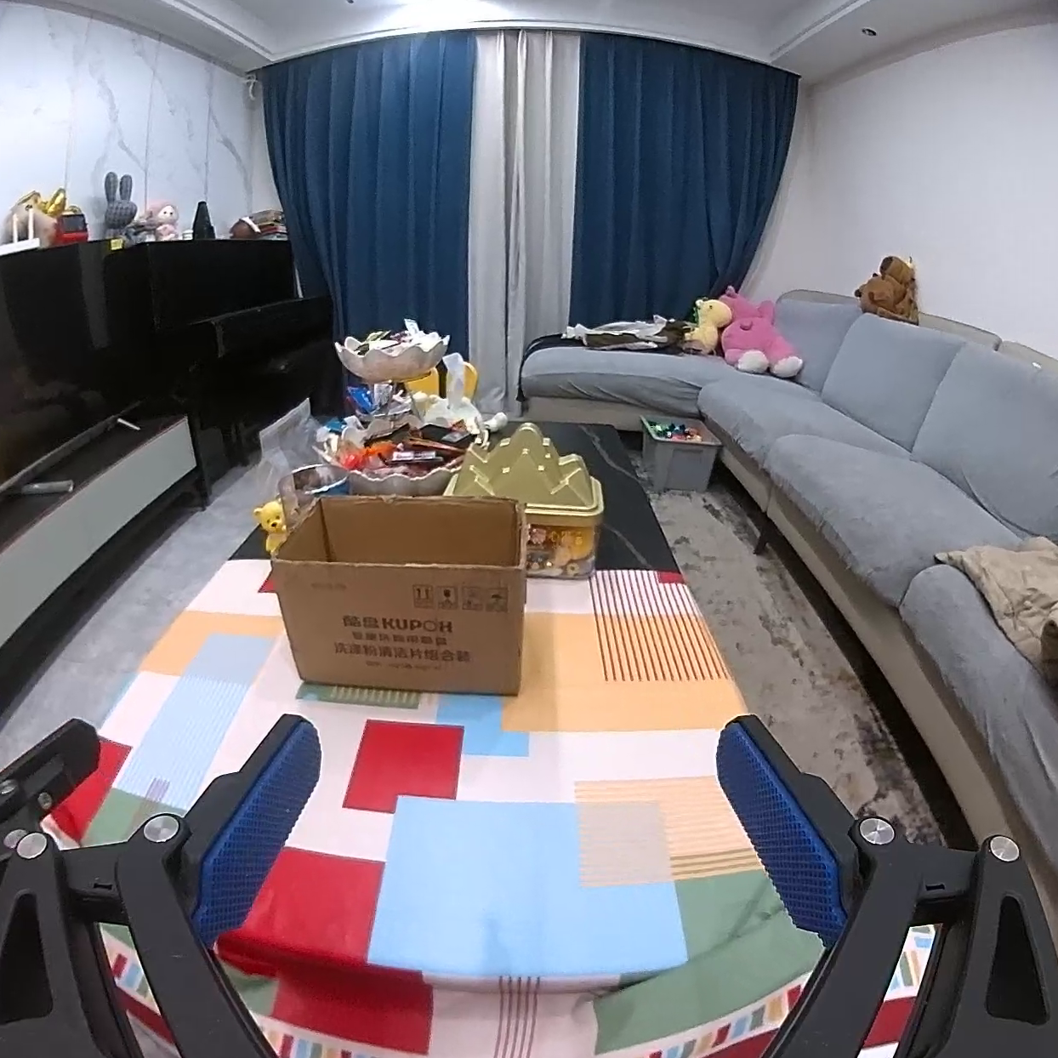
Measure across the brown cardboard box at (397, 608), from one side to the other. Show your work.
Real span ≈ 20.5 cm
Opposite edges: (396, 688), (400, 497)
Apparent span = √((400 - 396)² + (688 - 497)²) = 191 px
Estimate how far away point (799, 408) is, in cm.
160.9
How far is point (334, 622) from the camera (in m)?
0.468
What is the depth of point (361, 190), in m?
2.200
